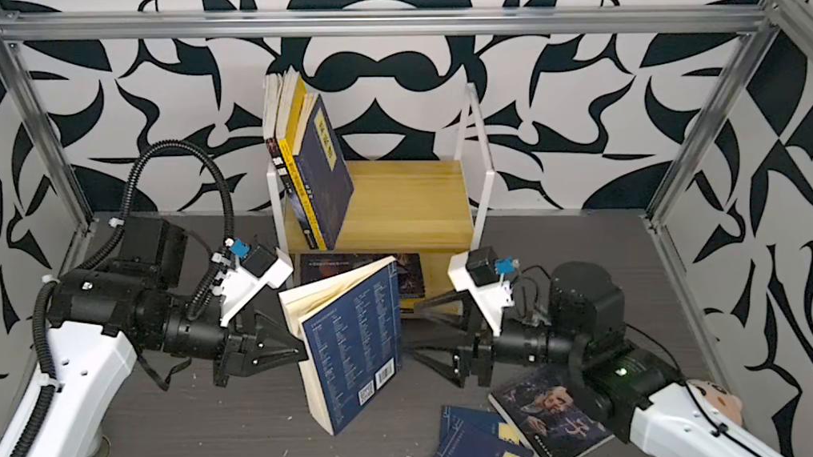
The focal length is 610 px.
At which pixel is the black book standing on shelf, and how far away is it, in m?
(276, 153), 0.764 m
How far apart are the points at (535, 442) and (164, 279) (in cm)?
60.5
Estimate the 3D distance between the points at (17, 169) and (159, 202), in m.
0.284
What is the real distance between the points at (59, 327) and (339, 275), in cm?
27.6
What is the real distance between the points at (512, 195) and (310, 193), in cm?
58.6
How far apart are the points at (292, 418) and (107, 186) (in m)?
0.640
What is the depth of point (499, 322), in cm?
66.0
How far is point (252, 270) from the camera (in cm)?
60.5
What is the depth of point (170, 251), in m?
0.614
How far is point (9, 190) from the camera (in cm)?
103.2
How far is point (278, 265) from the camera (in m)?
0.601
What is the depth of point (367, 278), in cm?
64.1
